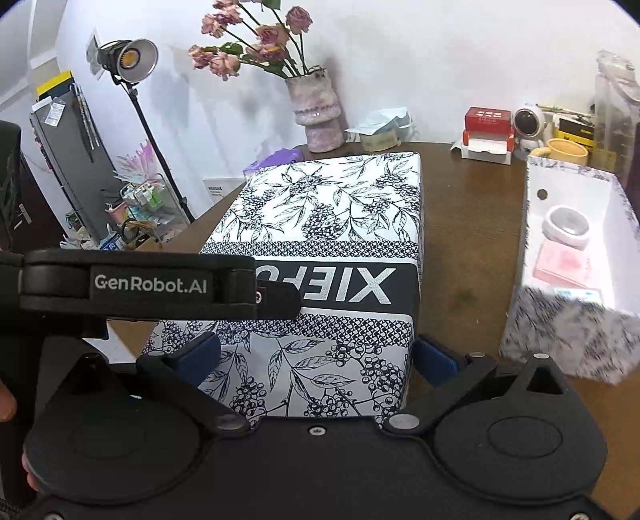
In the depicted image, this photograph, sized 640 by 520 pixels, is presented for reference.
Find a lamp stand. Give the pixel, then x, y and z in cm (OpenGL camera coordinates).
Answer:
[128, 60], at (-71.0, 76.8, -76.5)

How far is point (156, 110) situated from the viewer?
1.286 meters

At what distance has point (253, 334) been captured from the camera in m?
0.137

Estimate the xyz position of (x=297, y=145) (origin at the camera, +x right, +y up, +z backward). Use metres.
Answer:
(-0.063, 0.401, -0.961)

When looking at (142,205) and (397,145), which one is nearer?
(397,145)

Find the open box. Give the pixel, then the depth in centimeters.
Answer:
(560, 340), 18.3 centimeters

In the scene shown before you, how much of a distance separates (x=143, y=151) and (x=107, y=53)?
3.286ft

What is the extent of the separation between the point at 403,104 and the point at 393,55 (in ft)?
0.449

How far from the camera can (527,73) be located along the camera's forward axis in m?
0.432

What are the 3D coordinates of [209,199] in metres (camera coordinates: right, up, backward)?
(-0.581, 0.346, -1.545)

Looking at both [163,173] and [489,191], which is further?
[163,173]

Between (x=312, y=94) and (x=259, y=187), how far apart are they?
600 mm

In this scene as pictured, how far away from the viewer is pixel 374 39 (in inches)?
23.19

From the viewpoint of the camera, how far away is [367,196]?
177 mm

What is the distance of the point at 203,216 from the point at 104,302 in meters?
0.680

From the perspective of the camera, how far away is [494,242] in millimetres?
366

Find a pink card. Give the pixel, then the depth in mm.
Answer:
[564, 264], 271 mm

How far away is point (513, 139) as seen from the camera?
1.589ft

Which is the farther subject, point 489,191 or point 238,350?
point 489,191

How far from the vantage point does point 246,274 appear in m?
0.082
